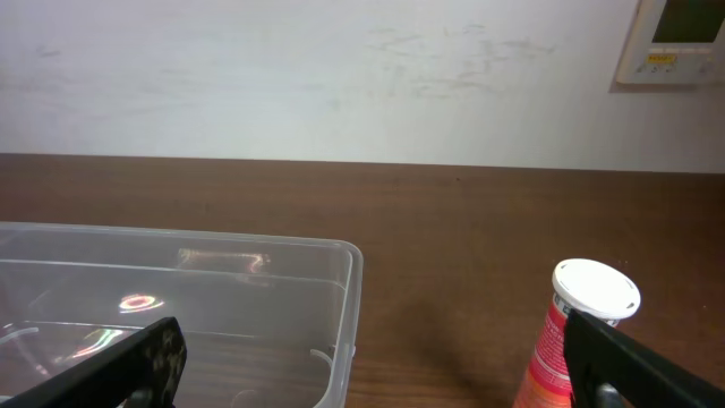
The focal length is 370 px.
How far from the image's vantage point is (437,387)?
26.8 centimetres

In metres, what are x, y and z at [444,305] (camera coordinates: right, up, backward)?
(0.079, -0.095, -0.339)

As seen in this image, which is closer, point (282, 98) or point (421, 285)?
point (421, 285)

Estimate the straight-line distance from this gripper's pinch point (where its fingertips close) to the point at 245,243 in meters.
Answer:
0.176

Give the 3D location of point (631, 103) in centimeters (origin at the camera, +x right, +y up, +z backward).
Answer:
(41.6, 15.1, -55.6)

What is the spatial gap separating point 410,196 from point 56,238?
39.3cm

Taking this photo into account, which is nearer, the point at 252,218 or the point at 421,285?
the point at 421,285

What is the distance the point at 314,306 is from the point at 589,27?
1.754 ft

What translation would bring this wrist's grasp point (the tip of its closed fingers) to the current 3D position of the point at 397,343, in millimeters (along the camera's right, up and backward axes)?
(31, -81, -206)

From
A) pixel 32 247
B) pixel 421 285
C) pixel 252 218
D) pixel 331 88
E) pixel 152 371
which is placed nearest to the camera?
pixel 152 371

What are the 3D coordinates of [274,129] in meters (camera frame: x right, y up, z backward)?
(-0.141, 0.122, -0.616)

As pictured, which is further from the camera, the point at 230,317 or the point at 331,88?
the point at 331,88

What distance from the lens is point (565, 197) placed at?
520mm

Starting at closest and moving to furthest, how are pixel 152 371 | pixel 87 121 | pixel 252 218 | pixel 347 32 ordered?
pixel 152 371 → pixel 252 218 → pixel 347 32 → pixel 87 121

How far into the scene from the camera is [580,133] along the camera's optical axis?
1.917 feet

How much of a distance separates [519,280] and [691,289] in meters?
0.166

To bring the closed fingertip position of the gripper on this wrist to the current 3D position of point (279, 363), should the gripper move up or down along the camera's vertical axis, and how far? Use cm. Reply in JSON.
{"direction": "down", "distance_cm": 9.0}

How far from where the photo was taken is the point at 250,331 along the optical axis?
0.301m

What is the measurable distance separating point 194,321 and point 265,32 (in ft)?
1.405

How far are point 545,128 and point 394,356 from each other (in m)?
0.467

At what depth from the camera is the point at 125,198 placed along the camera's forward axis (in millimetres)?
516

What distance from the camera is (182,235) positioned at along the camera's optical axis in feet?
0.853

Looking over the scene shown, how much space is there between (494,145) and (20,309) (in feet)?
2.030

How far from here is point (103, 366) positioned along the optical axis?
0.217 feet

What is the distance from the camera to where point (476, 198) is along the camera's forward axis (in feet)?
1.696

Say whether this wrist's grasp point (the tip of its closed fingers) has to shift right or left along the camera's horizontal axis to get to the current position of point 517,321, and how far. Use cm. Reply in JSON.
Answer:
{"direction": "right", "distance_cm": 13.9}

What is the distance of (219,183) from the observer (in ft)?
1.835
